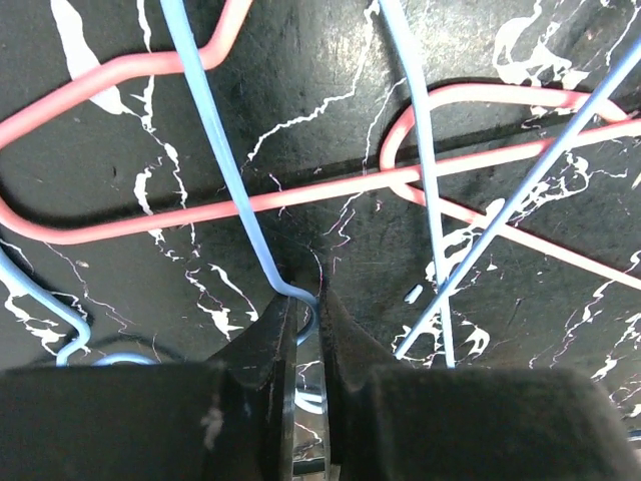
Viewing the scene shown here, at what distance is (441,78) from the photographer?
0.099 m

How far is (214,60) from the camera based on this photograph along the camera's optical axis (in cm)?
8.7

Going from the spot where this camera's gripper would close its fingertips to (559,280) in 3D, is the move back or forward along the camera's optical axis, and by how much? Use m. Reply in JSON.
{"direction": "forward", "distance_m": 0.020}

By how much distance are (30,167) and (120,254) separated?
0.116 ft

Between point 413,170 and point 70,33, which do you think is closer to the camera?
point 70,33

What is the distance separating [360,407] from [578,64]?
0.111 metres

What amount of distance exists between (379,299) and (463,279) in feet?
0.115

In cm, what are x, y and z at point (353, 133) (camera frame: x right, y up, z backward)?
(1.1, 2.9, -10.6)

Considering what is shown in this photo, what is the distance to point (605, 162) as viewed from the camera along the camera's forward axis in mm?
126

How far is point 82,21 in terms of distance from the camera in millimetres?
80

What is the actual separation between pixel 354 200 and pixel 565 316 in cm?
14.1

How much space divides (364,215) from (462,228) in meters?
0.038

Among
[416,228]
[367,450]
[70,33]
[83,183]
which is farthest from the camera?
[416,228]

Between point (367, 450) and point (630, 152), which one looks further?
point (630, 152)

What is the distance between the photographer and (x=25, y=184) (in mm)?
103

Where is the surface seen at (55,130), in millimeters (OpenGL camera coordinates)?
(-63, 27, -94)

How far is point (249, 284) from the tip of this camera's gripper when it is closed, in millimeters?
22

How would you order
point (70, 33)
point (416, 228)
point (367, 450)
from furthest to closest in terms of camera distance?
point (416, 228), point (70, 33), point (367, 450)

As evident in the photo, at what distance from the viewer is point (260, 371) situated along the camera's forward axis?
70 mm

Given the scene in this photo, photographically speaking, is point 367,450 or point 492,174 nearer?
point 367,450

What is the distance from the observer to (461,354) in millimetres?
204

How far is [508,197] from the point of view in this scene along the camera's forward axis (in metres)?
0.130

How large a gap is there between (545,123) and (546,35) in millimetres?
26

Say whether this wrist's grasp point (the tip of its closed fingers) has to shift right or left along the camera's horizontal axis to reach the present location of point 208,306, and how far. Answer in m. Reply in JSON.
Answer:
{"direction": "left", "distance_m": 0.038}

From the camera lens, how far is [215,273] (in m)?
0.137

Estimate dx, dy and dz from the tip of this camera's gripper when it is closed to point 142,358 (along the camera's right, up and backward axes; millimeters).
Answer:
(-70, -30, -15)

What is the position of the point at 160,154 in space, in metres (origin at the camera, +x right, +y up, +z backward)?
(-0.040, 0.023, -0.103)
